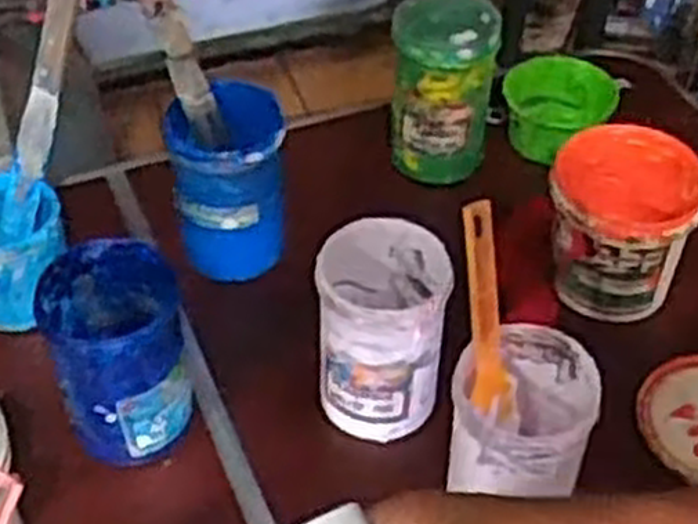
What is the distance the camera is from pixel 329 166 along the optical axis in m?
1.05

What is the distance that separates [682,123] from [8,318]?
27.52 inches

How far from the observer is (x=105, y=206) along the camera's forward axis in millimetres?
1017

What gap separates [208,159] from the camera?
34.50 inches

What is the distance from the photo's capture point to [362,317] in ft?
2.52

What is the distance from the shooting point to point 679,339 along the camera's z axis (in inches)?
41.06

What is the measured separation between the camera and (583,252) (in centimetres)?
90.2

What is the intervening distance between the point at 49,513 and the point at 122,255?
7.59 inches

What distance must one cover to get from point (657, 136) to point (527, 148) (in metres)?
0.19

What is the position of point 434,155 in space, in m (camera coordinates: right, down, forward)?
(0.082, -0.101, 1.044)

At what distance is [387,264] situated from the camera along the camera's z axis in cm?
85.1

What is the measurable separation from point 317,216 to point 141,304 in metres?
0.23

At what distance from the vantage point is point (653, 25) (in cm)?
183.4

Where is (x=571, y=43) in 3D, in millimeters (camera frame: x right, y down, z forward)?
(388, -380, 1902)

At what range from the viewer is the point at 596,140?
3.090 feet

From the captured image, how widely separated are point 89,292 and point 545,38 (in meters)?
1.25

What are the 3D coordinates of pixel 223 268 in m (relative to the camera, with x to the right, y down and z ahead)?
(-0.107, 0.005, 0.963)
